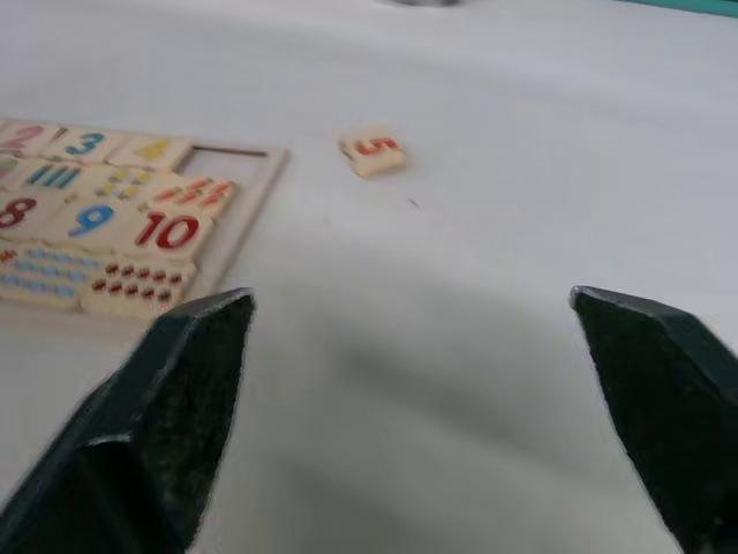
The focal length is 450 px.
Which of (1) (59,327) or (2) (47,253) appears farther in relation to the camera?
(2) (47,253)

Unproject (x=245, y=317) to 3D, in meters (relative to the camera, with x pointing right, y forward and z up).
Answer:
(-0.026, 0.097, -0.010)

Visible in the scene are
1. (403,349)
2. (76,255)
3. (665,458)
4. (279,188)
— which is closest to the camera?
(665,458)

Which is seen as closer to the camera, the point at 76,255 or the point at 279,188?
the point at 76,255

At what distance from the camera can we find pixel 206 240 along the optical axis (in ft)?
0.618

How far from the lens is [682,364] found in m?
0.067

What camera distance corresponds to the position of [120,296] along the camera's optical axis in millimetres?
167

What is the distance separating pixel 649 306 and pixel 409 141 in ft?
0.601

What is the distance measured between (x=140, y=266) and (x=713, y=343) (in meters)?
0.180

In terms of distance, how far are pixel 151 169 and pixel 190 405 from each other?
187mm

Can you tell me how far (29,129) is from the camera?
245 millimetres

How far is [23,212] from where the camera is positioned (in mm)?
198

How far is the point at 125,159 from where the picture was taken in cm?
22.7

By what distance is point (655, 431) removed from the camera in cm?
7.2

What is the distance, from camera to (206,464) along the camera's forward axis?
0.074 m

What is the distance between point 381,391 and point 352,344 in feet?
0.066

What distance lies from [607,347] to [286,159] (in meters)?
0.184

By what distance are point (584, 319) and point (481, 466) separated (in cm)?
5.6

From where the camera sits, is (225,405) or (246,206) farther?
(246,206)

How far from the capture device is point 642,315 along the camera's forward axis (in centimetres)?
7.6

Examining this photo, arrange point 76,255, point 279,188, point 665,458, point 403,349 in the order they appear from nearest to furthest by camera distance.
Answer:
point 665,458, point 403,349, point 76,255, point 279,188

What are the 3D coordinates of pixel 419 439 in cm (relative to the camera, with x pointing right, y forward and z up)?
(1.5, 13.3, -5.0)

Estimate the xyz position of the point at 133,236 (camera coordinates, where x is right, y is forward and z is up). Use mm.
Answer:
(-99, 188, 15)
